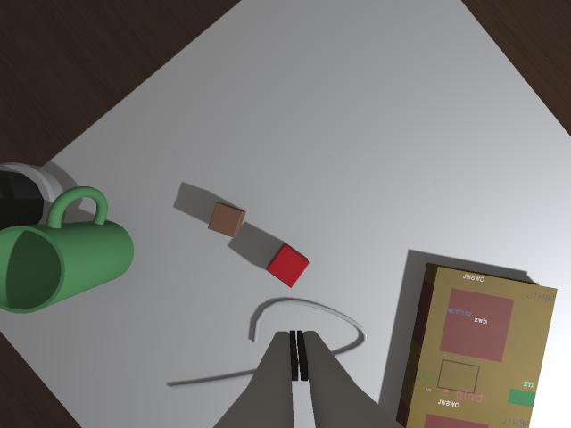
Find how much deeper the block at (287, 265) is than the mug at (76, 249) in this image.
Answer: 57 millimetres.
Find the depth of the book at (475, 350).
Answer: 315 millimetres.
Is the surface at (176, 136) at a shallower depth than the surface at (50, 23)?
Answer: Yep.
Give the 3D distance separating the block at (287, 265) and the book at (475, 350).
Answer: 216 millimetres.
Depth to the cube at (227, 219), please.
Answer: 308 millimetres.
